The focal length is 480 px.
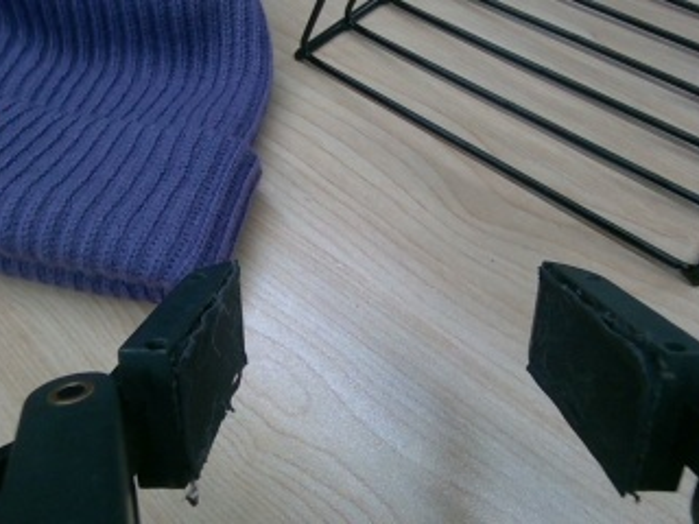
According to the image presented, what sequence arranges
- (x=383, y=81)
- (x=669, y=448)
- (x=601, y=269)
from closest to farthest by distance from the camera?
(x=669, y=448) < (x=601, y=269) < (x=383, y=81)

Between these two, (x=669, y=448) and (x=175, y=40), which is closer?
(x=669, y=448)

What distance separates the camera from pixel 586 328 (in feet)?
0.26

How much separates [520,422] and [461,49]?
17.6 cm

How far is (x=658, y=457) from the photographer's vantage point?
2.63 inches

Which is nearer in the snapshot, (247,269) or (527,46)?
(247,269)

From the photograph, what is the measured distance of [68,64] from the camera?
0.662ft

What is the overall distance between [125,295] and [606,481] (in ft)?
0.52

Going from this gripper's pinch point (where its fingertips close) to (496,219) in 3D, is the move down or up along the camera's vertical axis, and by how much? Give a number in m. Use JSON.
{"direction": "up", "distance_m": 0.022}

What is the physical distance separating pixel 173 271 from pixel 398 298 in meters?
0.07

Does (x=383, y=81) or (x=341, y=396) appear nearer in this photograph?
(x=341, y=396)

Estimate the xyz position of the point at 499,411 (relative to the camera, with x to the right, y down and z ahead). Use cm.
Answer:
(4.5, 4.5, 14.3)

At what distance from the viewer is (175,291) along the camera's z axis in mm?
85

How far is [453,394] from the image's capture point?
5.73 inches

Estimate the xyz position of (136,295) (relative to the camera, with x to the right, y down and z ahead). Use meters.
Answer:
(-0.071, 0.011, 0.158)

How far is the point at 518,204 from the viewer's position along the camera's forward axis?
0.598 ft

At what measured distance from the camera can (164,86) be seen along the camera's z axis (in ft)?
0.65

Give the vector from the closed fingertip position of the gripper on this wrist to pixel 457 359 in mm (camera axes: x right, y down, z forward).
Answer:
(26, 24, 39)

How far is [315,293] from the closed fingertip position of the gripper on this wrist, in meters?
0.05

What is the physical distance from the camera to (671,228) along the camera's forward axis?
6.94 inches

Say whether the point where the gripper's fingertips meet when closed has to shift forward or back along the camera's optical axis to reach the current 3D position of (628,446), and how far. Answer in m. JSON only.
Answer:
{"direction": "back", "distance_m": 0.044}

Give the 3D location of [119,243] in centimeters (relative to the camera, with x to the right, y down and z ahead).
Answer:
(-7.2, -0.6, 14.8)

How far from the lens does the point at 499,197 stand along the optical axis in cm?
18.4

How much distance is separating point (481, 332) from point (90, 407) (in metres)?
0.12

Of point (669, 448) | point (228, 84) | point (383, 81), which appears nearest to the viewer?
point (669, 448)

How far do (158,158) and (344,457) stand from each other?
116 millimetres

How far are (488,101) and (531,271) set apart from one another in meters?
0.09
